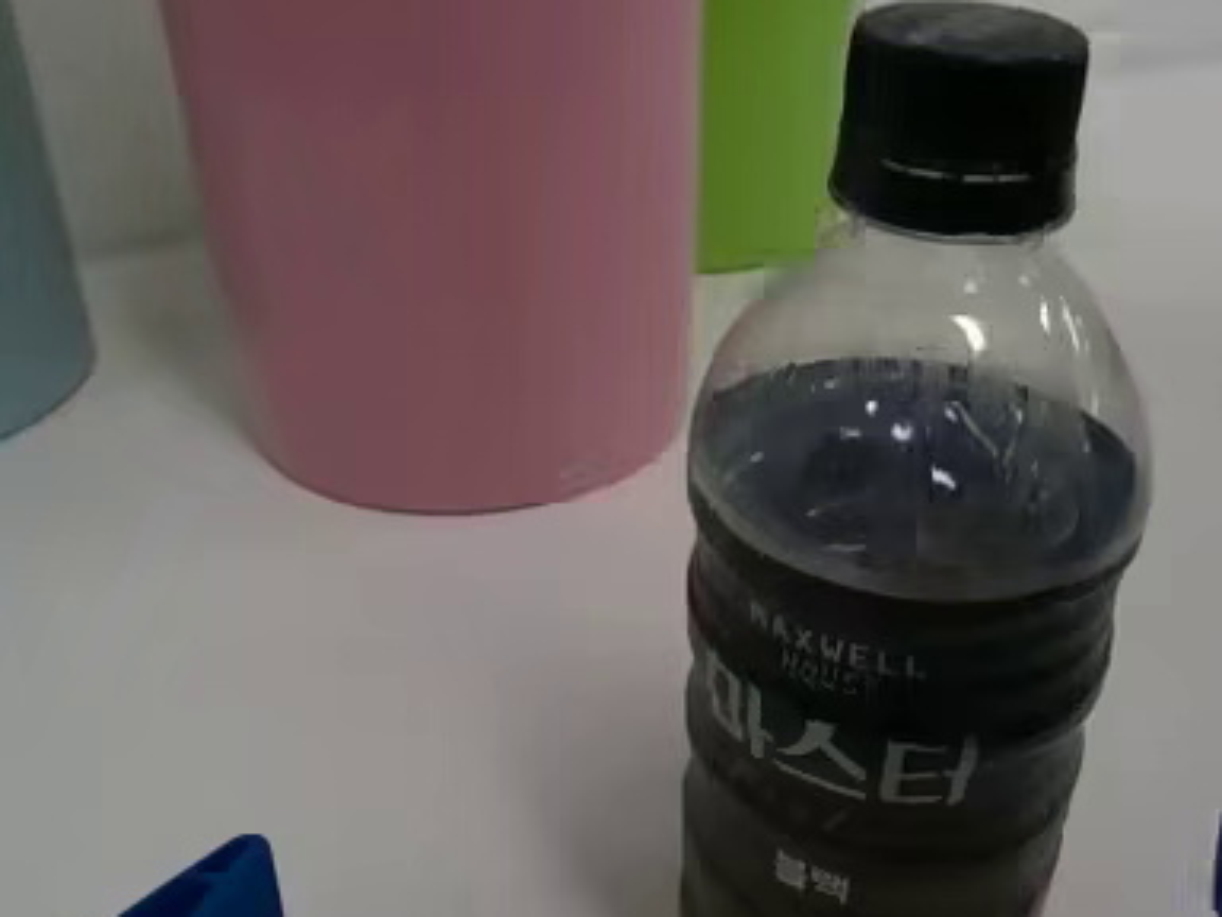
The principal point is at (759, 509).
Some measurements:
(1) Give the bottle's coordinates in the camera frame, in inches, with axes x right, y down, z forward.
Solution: (0.8, 0.3, 6.4)
